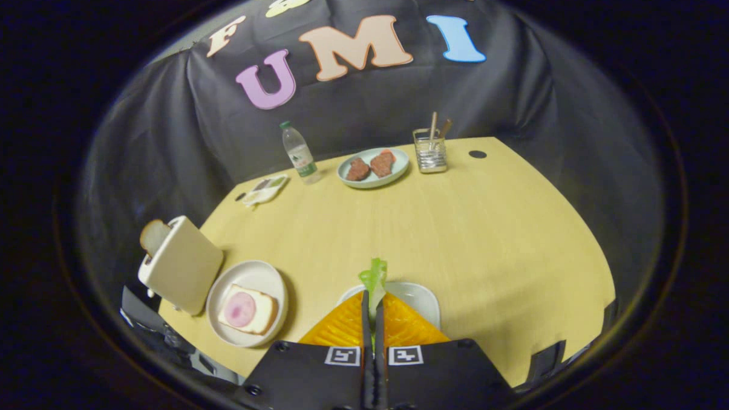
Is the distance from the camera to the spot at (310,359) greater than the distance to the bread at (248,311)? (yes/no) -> no
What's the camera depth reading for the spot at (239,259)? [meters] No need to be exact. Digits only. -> 0.41
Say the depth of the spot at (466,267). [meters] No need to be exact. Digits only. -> 0.27
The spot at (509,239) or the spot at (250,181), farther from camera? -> spot at (250,181)
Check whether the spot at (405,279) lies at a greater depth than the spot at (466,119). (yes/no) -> no
